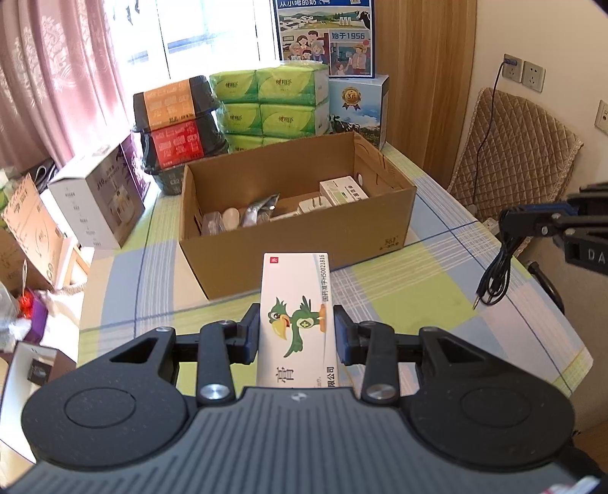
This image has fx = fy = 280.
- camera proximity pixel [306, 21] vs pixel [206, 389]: pixel [206, 389]
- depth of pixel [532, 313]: 34 cm
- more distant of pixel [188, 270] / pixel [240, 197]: pixel [240, 197]
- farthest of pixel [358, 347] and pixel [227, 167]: pixel [227, 167]
